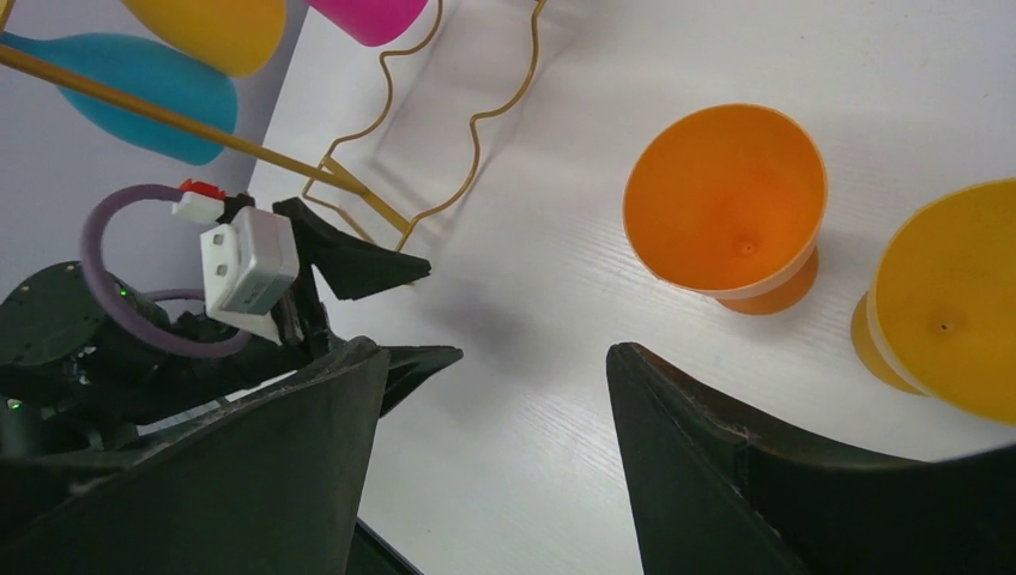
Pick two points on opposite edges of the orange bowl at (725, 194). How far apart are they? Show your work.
Real span ~ 9.7 cm
Edge pixels: (712, 296), (738, 105)
Span in pixels = sqrt((738 - 712)**2 + (296 - 105)**2) = 193 px
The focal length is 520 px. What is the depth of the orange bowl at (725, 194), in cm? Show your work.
Depth = focal length * real span / span in pixels = 520 * 9.7 / 193 = 26.1 cm
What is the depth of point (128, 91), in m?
0.372
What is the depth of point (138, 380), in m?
0.285
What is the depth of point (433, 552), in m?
0.470
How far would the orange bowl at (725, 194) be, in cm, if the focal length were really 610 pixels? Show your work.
Depth = focal length * real span / span in pixels = 610 * 9.7 / 193 = 30.7 cm
